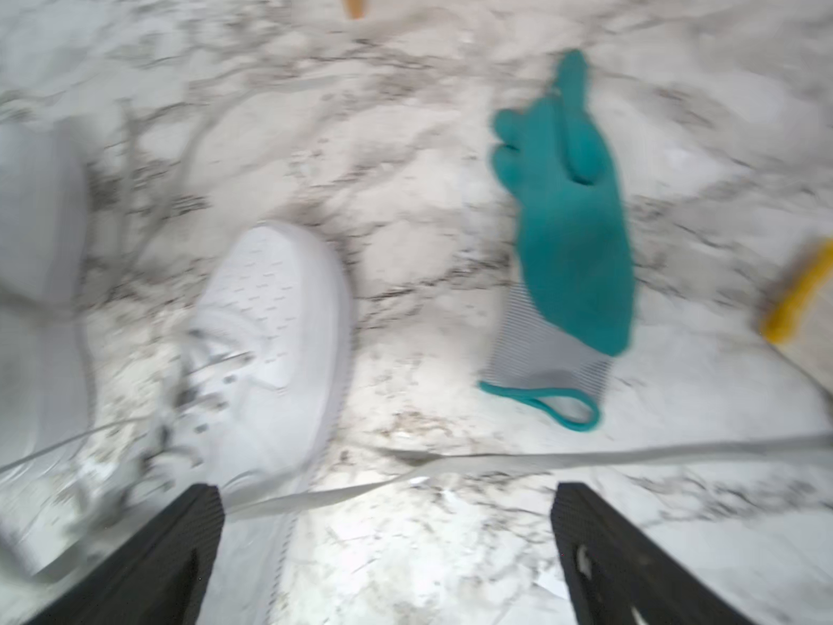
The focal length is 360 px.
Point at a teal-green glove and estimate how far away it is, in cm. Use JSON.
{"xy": [572, 224], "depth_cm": 19.6}
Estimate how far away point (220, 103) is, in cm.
31.5
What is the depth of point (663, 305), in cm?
21.0
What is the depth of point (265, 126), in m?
0.299
